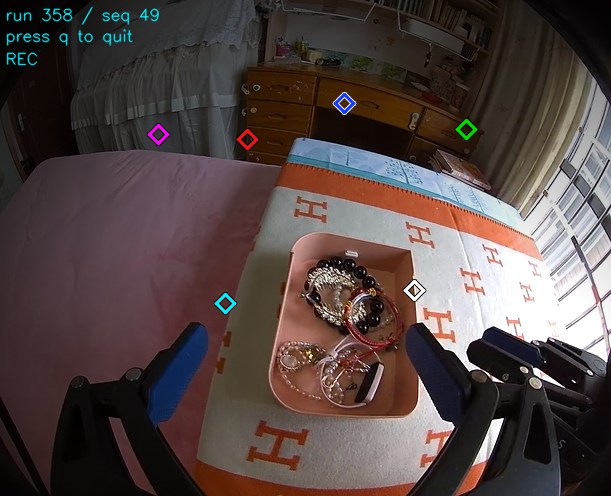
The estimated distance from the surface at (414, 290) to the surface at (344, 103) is 39.6 inches.
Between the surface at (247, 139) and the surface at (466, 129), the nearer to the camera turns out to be the surface at (466, 129).
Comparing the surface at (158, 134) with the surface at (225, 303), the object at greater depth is the surface at (158, 134).
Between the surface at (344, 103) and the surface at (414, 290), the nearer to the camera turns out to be the surface at (414, 290).
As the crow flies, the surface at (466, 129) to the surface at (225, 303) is 48.4 inches.
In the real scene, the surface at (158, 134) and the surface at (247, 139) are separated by 21.1 inches, point to point.
